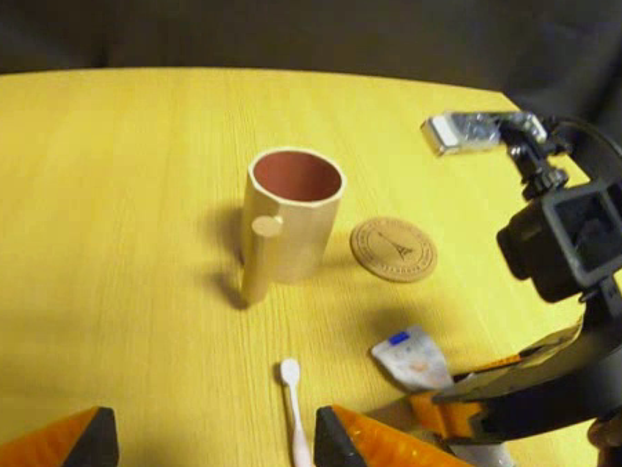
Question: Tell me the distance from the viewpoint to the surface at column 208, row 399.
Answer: 0.285 metres.

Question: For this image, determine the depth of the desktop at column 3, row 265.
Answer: 0.320 metres.

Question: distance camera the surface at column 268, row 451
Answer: 0.267 metres.

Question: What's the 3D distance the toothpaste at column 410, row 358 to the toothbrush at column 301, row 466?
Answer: 0.127 metres.

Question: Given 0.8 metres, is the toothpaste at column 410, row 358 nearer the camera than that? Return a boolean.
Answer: True

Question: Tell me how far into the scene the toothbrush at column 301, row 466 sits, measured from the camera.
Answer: 0.257 metres.

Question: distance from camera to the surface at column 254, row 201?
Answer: 0.324 metres.

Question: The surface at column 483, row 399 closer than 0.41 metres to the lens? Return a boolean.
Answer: True

